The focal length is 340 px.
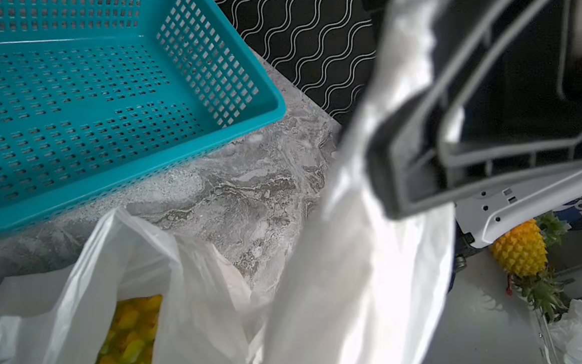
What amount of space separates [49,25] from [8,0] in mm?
44

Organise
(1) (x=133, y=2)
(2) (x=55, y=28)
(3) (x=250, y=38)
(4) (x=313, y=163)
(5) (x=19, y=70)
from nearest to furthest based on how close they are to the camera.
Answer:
(5) (x=19, y=70) → (2) (x=55, y=28) → (1) (x=133, y=2) → (4) (x=313, y=163) → (3) (x=250, y=38)

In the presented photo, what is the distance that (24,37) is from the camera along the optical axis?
0.37 m

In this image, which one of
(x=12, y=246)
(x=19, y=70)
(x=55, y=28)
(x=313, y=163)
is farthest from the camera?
(x=313, y=163)

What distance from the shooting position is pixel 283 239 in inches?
17.73

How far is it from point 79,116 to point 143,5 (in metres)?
0.19

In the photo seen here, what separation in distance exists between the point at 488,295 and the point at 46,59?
85.1 centimetres

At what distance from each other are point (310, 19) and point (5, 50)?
0.47 m

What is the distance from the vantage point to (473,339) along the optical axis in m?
0.60

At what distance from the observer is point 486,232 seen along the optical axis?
16.74 inches

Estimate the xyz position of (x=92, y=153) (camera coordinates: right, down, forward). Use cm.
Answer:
(-21.0, -2.7, 35.1)

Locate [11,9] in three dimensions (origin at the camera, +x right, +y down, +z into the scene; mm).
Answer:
(-289, -165, 348)

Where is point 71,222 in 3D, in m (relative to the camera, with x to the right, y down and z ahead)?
(-0.204, 0.035, 0.304)

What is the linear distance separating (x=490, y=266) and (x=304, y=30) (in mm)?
651

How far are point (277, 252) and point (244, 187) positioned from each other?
96mm

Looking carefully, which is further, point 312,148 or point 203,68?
point 312,148

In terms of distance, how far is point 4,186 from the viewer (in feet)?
0.95

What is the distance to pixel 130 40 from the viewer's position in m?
0.47

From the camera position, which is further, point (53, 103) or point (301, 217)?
point (301, 217)

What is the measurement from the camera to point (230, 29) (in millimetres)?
445

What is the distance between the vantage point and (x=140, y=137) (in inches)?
15.60

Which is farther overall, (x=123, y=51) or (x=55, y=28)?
(x=123, y=51)

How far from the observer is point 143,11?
1.533 ft
